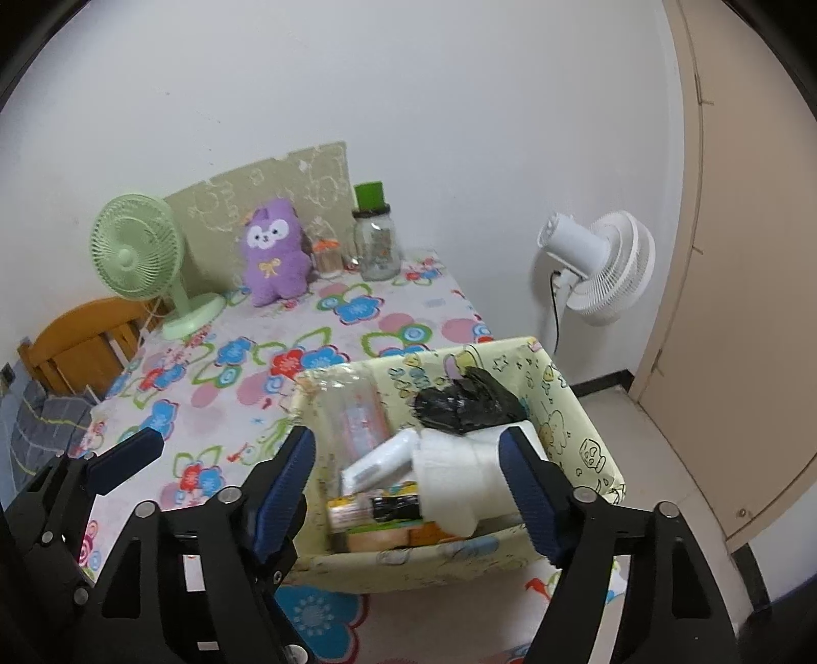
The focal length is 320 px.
The white fan at x=608, y=259 lies at a distance from the black plastic-bag roll at x=475, y=402 of about 581 mm.
At full length, the black plastic-bag roll measures close to 74 mm.
